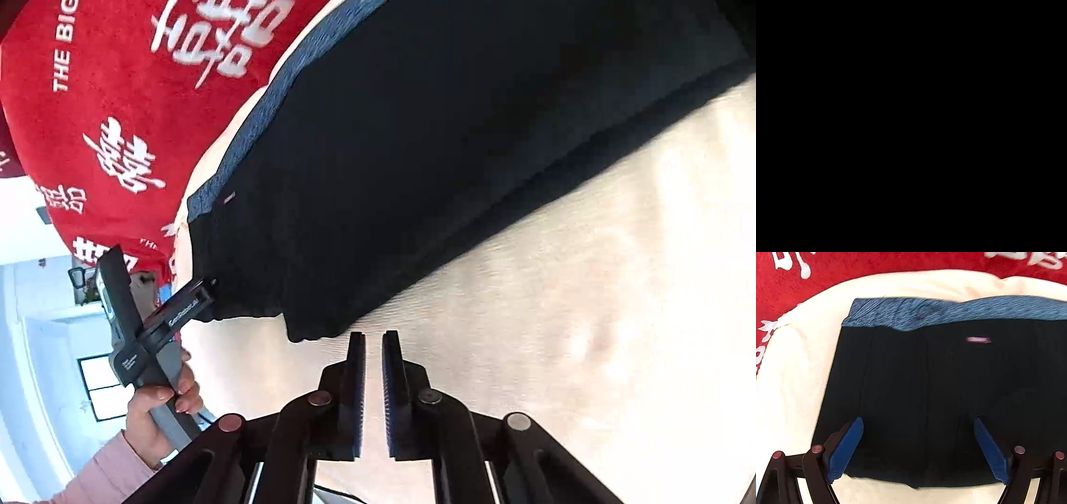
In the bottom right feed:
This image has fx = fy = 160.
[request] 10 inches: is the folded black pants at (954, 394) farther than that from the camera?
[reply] nope
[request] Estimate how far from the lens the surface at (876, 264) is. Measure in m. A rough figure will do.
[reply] The surface at (876, 264) sits about 0.21 meters away.
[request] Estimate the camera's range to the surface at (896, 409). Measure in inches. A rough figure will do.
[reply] That's 5 inches.
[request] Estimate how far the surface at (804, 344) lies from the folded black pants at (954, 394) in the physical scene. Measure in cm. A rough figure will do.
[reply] Straight line: 25 centimeters.
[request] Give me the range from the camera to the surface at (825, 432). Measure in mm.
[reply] I'd estimate 126 millimeters.
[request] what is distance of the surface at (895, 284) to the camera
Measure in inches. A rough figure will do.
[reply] Around 8 inches.
